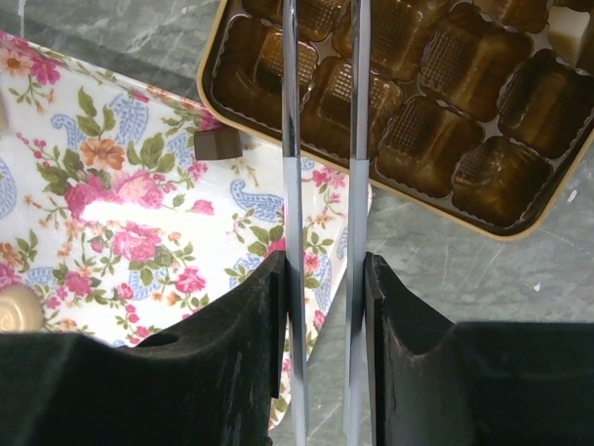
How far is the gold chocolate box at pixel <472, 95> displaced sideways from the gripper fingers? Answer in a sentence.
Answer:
The arm's lateral step to align the jaws with the gold chocolate box at pixel <472, 95> is 0.071 meters right.
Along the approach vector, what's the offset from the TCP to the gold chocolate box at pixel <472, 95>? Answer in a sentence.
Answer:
The remaining forward travel before the fingers are even with the gold chocolate box at pixel <472, 95> is 0.107 meters.
